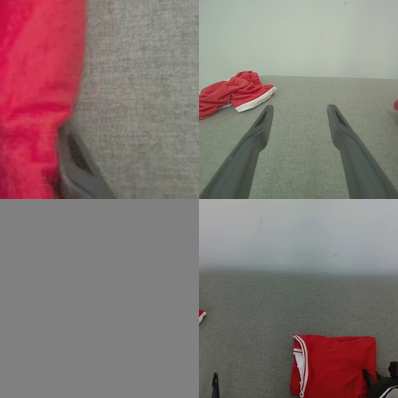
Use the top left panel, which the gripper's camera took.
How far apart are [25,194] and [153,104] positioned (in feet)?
0.159

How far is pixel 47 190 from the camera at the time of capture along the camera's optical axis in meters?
0.090

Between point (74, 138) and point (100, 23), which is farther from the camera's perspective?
point (100, 23)

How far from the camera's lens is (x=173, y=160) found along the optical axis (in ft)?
0.327

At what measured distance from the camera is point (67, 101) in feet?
0.349

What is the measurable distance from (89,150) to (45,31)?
42 mm

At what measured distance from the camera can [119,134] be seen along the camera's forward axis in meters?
0.103

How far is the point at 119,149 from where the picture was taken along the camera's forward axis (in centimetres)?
10.1

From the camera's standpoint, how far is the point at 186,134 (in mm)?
103

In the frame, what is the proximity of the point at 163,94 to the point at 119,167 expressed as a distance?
2.7 centimetres

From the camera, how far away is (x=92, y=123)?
105 millimetres

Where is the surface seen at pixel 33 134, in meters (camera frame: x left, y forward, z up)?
(0.021, 0.101, -0.011)

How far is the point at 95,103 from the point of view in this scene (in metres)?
0.108

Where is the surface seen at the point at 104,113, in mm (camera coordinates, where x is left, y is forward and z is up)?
(-1, 107, -4)

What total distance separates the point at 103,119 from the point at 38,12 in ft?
0.142

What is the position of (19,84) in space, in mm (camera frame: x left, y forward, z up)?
(27, 107, 5)

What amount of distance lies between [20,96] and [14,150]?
0.061 ft

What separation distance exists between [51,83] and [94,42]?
2.4 cm

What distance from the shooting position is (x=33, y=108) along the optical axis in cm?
10.4
